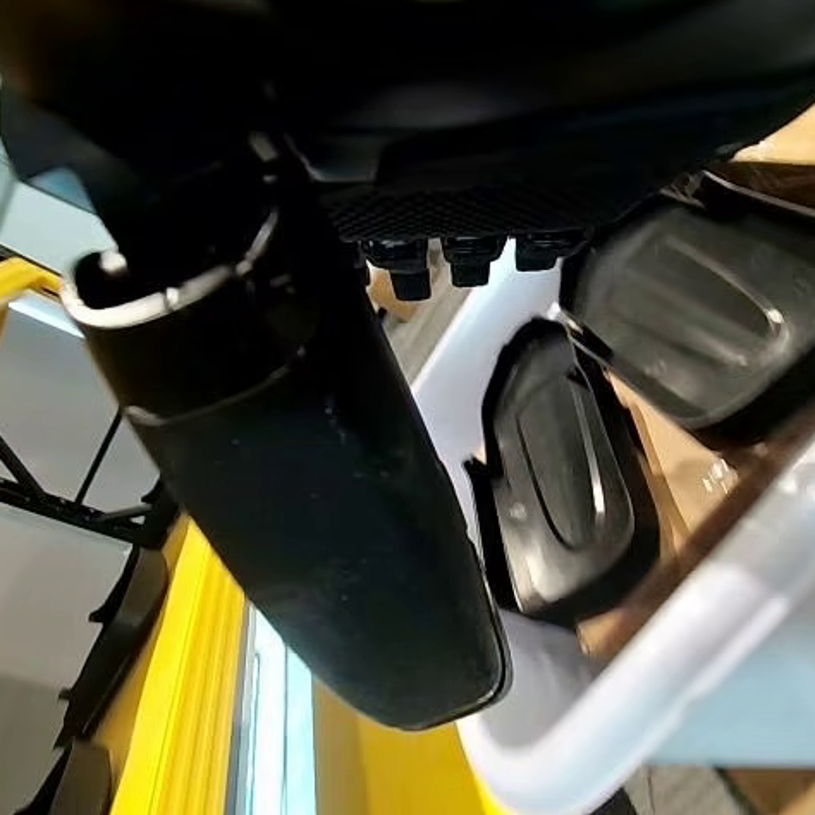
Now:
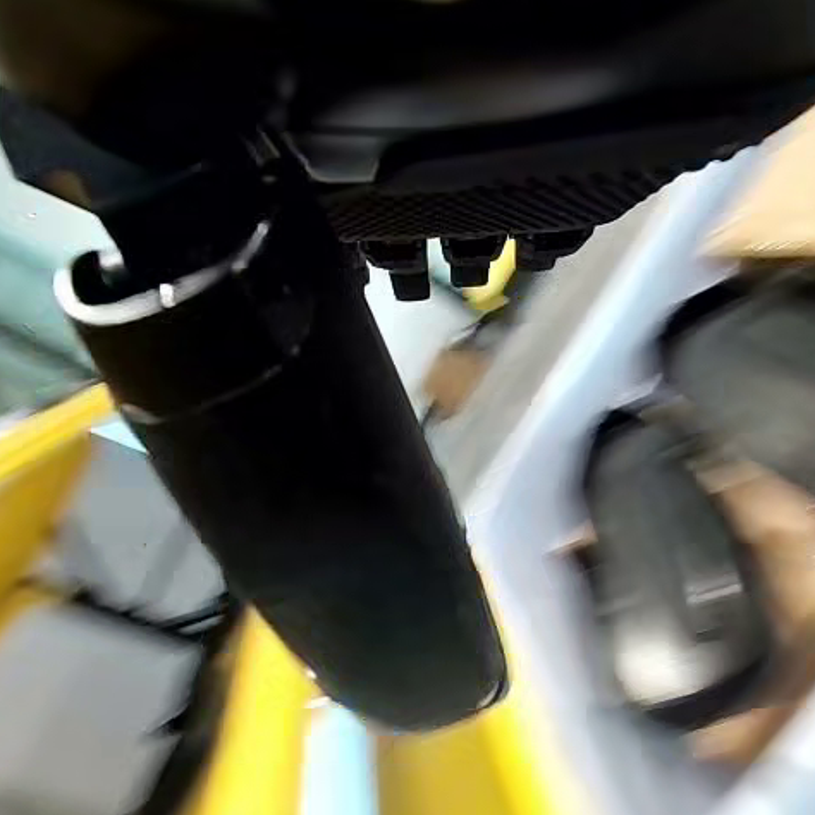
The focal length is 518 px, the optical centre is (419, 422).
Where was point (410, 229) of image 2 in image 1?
on the gripper
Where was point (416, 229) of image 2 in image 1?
on the gripper
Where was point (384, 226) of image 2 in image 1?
on the gripper
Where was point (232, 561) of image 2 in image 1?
on the gripper
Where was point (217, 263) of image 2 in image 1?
on the gripper
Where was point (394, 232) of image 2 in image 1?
on the gripper
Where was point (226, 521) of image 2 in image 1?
on the gripper
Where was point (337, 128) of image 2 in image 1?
on the gripper
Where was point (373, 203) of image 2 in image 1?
on the gripper
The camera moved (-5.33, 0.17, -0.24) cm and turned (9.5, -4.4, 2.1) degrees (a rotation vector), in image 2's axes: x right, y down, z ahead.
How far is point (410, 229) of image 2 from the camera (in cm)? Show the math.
Same point in image 1: it moves with the camera, so can't triangulate
Depth by eye ≈ 6.9 cm
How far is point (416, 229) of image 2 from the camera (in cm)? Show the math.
Same point in image 1: it moves with the camera, so can't triangulate
Depth by eye ≈ 7.0 cm
